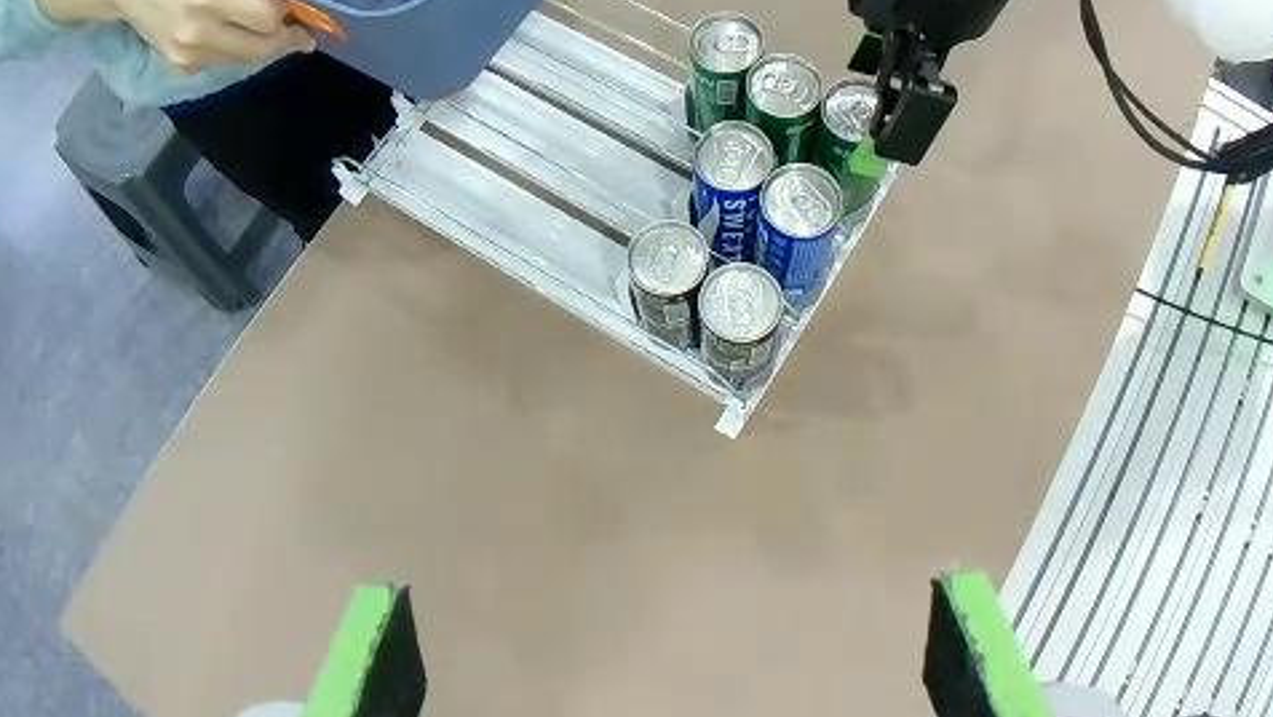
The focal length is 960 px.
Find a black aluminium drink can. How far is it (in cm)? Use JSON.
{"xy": [667, 250], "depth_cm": 60.2}
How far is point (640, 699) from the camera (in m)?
0.62
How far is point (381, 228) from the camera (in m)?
0.76
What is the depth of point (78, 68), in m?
1.95
